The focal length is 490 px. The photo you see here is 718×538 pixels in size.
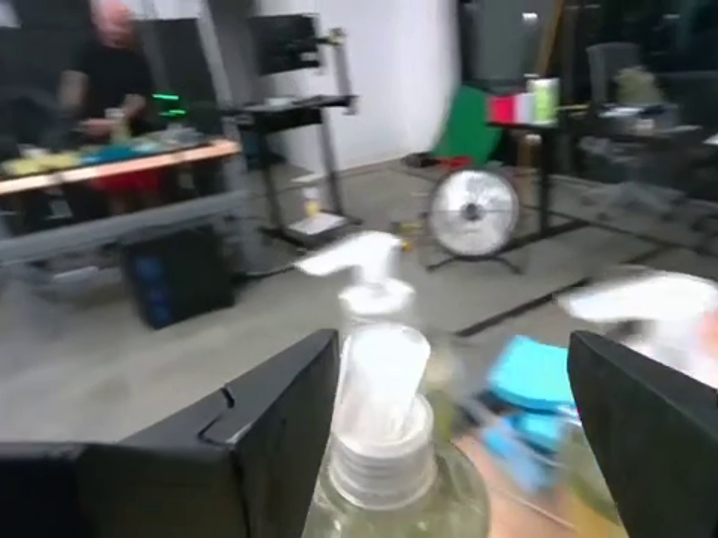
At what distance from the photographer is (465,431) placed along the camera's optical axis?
1.466ft

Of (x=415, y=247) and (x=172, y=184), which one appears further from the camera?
(x=415, y=247)

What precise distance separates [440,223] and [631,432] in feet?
10.87

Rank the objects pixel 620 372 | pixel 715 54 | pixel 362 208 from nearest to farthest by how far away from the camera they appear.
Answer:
1. pixel 620 372
2. pixel 715 54
3. pixel 362 208

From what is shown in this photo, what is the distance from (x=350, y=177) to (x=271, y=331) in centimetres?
331.8

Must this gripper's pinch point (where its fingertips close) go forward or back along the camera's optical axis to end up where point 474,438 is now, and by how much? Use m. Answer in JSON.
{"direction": "forward", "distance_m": 0.329}

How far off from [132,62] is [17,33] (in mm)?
575

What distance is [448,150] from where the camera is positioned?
531.6 centimetres

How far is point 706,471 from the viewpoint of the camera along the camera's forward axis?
0.194ft

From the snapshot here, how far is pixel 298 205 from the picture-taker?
4.56m

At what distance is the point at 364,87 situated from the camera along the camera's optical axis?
5071mm

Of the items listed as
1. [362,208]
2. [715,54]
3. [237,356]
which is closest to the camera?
[237,356]

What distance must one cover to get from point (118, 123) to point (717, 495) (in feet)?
11.16

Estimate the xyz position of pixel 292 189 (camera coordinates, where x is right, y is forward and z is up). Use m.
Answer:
(-0.651, 4.938, 0.797)

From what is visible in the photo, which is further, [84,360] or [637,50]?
[637,50]

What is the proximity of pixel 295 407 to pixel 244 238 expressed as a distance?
330.7 centimetres

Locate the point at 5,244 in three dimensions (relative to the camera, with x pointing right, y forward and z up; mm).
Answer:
(-1802, 2650, 125)

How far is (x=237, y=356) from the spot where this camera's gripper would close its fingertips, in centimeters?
234.3

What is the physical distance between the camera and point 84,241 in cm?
276.1

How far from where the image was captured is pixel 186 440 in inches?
2.50

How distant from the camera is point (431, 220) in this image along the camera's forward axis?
3.35m

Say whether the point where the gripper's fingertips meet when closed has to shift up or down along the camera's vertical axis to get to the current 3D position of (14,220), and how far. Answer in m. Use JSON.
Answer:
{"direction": "up", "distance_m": 0.269}

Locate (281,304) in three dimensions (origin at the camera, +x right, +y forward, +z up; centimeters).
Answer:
(-43.2, 282.2, -20.2)

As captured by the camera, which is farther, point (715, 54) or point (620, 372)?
point (715, 54)

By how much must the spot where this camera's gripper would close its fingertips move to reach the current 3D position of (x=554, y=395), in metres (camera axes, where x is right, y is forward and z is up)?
(0.122, 0.233, -0.072)

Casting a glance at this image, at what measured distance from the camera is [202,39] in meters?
3.31

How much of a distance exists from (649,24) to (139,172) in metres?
3.49
